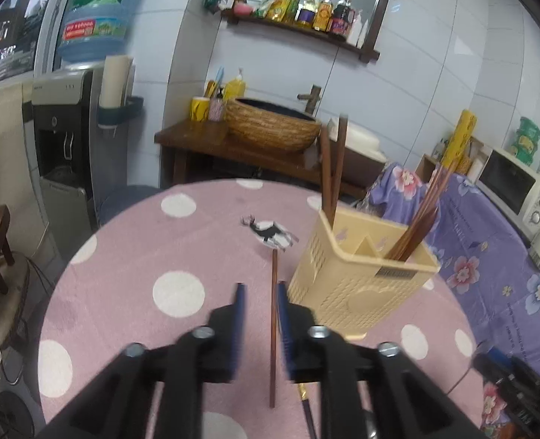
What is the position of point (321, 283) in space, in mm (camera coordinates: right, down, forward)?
(46, 56, 193)

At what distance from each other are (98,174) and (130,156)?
200mm

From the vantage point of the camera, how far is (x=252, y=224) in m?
0.428

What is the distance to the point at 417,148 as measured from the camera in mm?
1107

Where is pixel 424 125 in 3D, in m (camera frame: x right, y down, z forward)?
(0.895, -0.552, 1.021)

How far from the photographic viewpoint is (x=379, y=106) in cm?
101.0

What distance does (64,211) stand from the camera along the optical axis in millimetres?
641

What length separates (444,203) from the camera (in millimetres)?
879

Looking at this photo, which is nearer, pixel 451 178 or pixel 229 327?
pixel 229 327

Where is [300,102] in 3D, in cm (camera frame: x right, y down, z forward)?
(15.8, -59.3, 104.7)

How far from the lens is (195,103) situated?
0.903m

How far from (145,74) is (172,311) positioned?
838 millimetres

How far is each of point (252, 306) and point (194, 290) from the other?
7.9 cm

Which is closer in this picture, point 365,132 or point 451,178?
point 365,132

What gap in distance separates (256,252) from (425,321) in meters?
0.352

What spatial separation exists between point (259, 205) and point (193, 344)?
0.429m

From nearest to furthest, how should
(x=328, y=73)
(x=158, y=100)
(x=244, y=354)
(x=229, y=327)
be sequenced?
(x=229, y=327) < (x=244, y=354) < (x=158, y=100) < (x=328, y=73)

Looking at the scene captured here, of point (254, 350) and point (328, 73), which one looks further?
point (328, 73)

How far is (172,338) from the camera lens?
21.6 cm

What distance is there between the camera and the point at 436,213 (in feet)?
0.728

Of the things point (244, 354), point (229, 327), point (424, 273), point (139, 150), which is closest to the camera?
point (229, 327)

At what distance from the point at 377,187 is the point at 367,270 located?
2.365 feet

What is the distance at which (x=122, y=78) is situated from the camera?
47.5 centimetres
